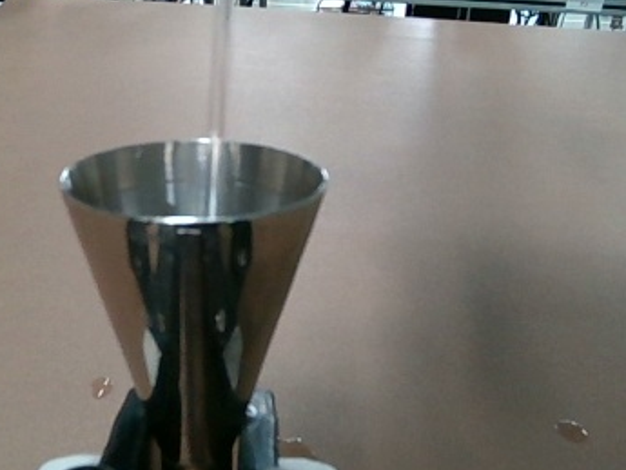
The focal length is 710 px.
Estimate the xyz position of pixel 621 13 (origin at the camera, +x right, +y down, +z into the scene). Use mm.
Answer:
(704, -510, 1652)

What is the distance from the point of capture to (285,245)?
11.9cm

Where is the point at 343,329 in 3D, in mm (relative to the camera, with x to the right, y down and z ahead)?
(13, 42, 325)

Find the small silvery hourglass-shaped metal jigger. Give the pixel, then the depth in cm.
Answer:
(195, 291), 11.4 cm

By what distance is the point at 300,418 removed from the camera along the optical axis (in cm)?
27.1

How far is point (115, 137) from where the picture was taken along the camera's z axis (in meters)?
0.53

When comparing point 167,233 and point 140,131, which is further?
point 140,131

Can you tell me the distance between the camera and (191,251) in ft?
0.36

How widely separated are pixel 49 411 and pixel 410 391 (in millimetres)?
141

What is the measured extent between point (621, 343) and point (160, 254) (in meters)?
0.28

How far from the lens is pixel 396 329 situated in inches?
12.96

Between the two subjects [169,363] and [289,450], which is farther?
[289,450]

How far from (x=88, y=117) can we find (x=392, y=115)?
0.869 feet

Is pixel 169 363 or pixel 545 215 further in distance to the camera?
pixel 545 215

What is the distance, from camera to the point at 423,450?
26.2cm

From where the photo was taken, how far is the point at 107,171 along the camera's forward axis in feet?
0.45

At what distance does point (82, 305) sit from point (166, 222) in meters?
0.23

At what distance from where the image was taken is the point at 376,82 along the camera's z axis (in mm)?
723
